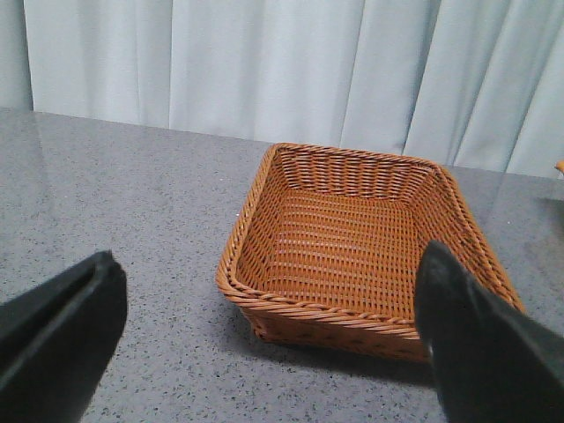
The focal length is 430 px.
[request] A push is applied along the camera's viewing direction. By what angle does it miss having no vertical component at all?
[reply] 29°
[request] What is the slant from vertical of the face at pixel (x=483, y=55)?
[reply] 2°
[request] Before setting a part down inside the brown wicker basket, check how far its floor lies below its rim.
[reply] 6 cm
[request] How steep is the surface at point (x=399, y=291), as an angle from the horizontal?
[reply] 1°
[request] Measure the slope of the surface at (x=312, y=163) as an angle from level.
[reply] 76°
